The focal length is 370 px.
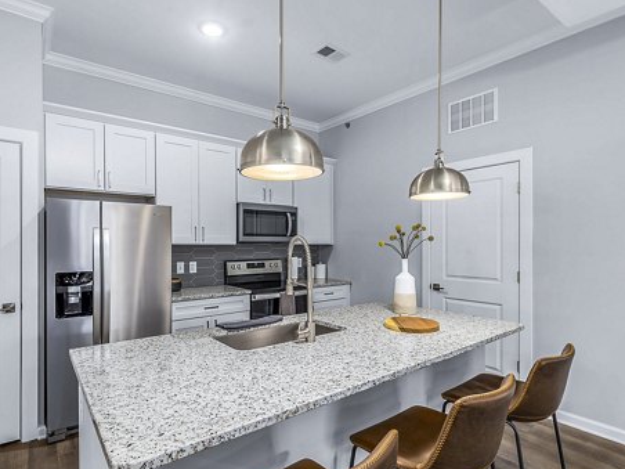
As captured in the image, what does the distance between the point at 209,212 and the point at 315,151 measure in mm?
2402

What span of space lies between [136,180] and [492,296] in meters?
3.24

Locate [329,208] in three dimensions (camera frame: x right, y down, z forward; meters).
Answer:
(0.21, -0.33, 4.76)

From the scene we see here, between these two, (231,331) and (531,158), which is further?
(531,158)

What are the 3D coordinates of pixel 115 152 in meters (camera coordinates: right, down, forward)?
(-1.67, -0.68, 3.13)

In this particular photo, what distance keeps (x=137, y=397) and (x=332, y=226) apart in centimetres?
386

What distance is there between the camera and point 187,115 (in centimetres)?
389

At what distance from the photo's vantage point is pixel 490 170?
327 cm

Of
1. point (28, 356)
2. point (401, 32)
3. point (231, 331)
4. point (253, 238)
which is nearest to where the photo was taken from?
point (231, 331)

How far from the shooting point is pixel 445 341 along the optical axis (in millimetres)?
1735

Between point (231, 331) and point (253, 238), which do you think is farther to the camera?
point (253, 238)

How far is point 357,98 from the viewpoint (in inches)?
165

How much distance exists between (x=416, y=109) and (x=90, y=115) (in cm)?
301

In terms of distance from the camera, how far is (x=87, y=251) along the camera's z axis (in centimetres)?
260

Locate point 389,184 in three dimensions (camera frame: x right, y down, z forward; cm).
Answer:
(84, -54, 413)

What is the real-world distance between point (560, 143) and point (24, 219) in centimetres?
391

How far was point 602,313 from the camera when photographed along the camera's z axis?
2.64 metres

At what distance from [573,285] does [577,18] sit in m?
1.77

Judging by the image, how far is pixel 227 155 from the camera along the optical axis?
149 inches

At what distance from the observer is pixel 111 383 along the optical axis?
3.78 feet

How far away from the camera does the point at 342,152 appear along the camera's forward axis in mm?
4736

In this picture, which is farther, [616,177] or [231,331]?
[616,177]

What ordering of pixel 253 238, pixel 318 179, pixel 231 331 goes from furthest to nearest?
pixel 318 179
pixel 253 238
pixel 231 331
